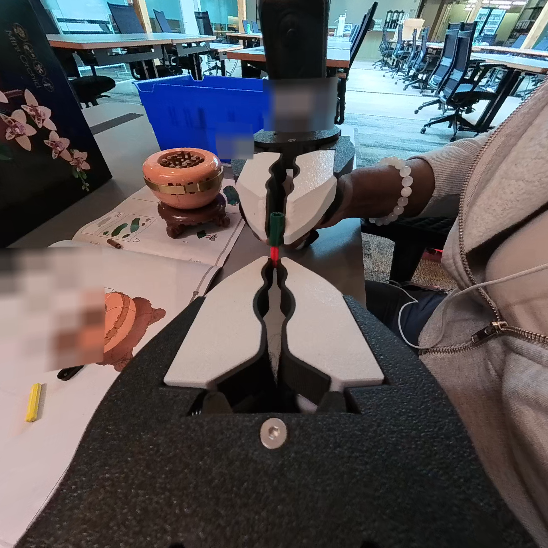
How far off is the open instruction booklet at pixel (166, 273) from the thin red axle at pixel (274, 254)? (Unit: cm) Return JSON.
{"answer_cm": 14.5}
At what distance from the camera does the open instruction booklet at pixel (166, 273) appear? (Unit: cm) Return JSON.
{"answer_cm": 22.5}
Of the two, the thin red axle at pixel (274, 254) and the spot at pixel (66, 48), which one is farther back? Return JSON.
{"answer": "spot at pixel (66, 48)"}
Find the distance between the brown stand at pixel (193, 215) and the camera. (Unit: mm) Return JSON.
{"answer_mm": 255}
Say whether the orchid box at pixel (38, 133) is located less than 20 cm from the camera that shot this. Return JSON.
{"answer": false}
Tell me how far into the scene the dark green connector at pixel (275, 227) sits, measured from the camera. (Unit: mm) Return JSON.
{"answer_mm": 117}
